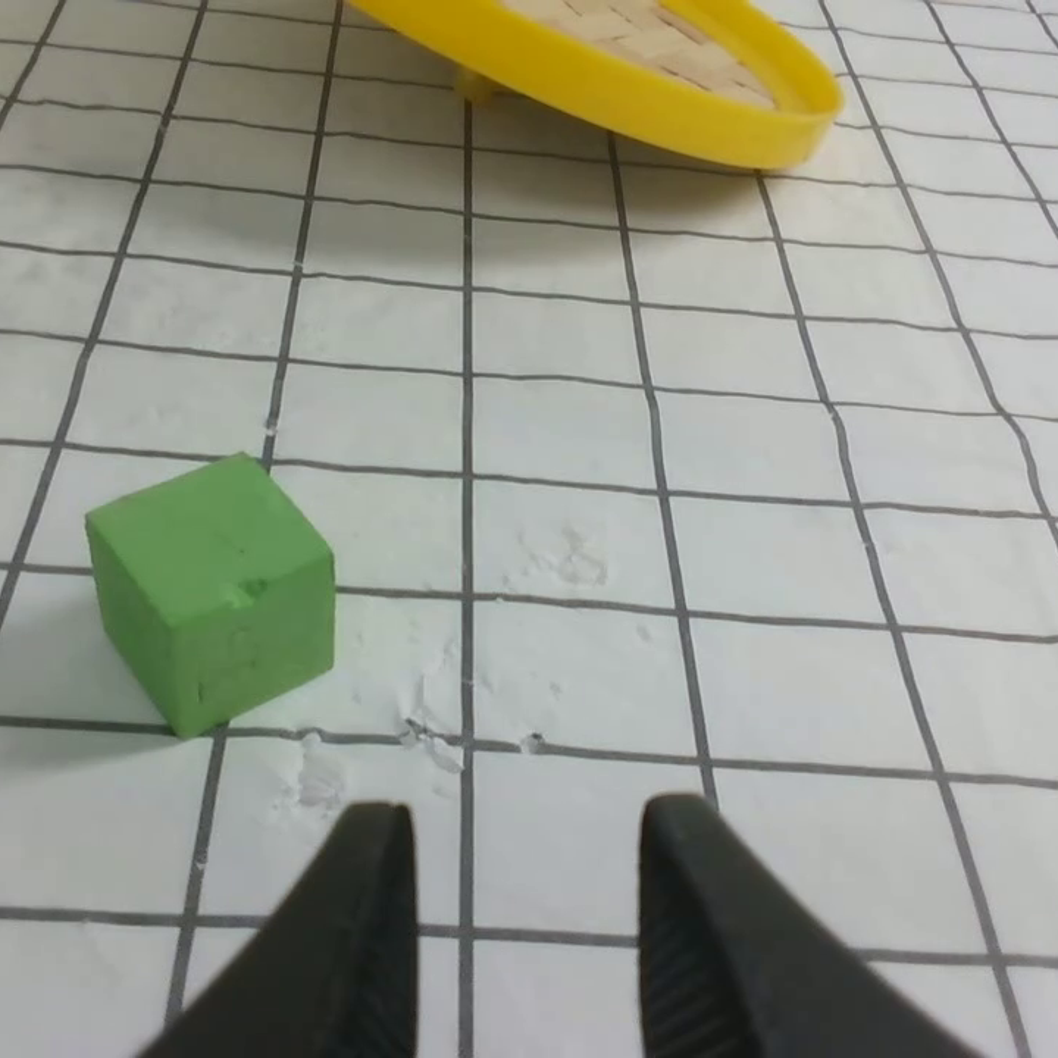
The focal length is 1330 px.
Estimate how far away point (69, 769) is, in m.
0.25
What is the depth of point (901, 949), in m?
0.24
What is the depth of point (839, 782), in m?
0.26
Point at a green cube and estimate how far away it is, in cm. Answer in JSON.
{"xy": [212, 588], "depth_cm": 23.5}
